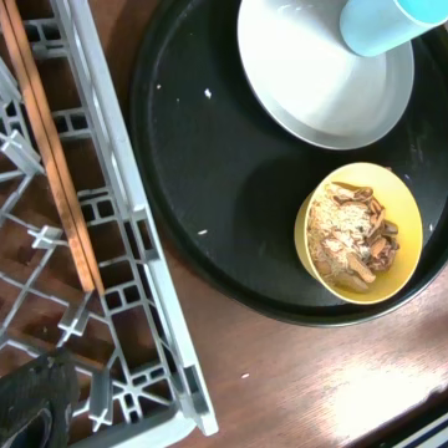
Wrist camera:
* **hand-frame displacement to the blue cup:** right 9 centimeters, up 8 centimeters and forward 31 centimeters
* **offset to the plate at x=332, y=93, gripper frame:** right 5 centimeters, up 1 centimeter and forward 34 centimeters
* **the round black tray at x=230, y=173 horizontal offset from tool tip:** left 4 centimeters
* **fingertips to the bowl at x=364, y=174:** 29 centimeters
* **axial distance tip to the round black tray:** 27 centimeters
